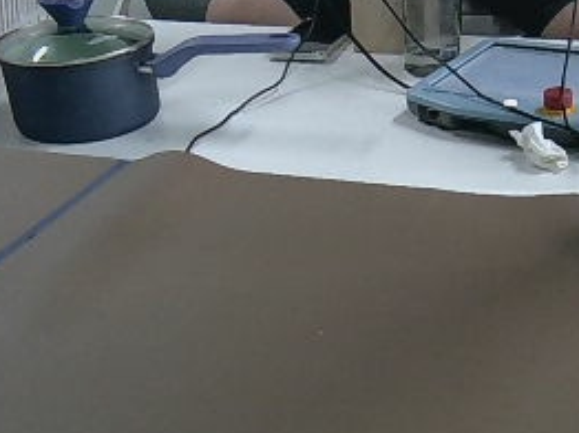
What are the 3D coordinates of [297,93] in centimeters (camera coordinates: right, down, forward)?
(1.0, -14.1, 120.3)

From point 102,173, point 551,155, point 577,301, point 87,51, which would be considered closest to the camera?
point 577,301

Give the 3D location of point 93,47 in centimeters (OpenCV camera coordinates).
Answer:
(-20.3, -17.5, 110.6)

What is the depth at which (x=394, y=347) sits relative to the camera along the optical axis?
1.719 ft

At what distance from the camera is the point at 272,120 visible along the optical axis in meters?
1.136

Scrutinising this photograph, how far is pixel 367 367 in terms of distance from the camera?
1.672 feet

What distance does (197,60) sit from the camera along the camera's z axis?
1350 mm

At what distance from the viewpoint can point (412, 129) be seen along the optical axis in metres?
1.075

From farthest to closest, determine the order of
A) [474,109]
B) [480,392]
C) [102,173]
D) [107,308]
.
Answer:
[474,109] > [102,173] > [107,308] > [480,392]

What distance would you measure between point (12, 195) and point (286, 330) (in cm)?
28.7

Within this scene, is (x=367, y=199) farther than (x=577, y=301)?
Yes

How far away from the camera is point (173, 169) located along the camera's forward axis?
768mm

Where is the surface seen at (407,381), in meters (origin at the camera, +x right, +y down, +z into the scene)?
(0.058, 0.081, 0.496)

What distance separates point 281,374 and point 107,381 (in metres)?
0.089

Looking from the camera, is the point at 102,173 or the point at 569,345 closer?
the point at 569,345

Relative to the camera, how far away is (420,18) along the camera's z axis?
1216mm

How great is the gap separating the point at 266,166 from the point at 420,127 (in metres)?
0.178

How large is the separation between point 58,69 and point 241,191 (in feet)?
1.403

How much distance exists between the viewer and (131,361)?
1.760 feet

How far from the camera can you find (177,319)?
57.0cm

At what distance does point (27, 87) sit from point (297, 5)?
0.521 meters

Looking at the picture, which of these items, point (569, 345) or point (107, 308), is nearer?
point (569, 345)

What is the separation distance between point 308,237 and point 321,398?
0.175 m
